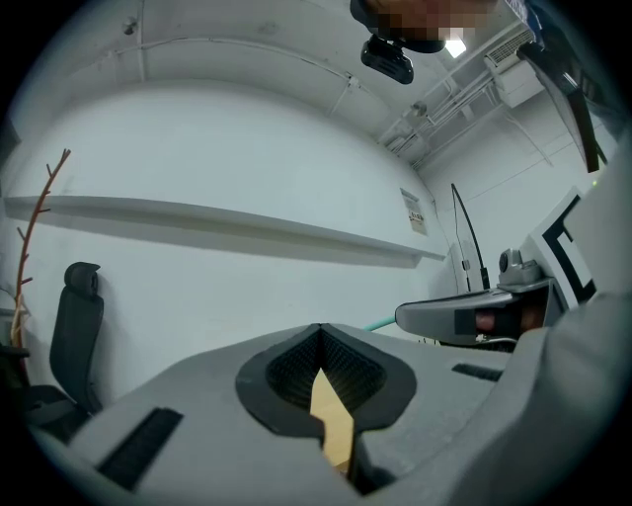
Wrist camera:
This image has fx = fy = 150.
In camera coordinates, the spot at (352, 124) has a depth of 1640 millimeters.
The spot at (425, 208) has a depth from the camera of 1796 millimeters.
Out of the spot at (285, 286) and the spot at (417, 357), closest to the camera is the spot at (417, 357).
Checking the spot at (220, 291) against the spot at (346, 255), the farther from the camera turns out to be the spot at (346, 255).
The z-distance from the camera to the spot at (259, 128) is 889 millimeters.
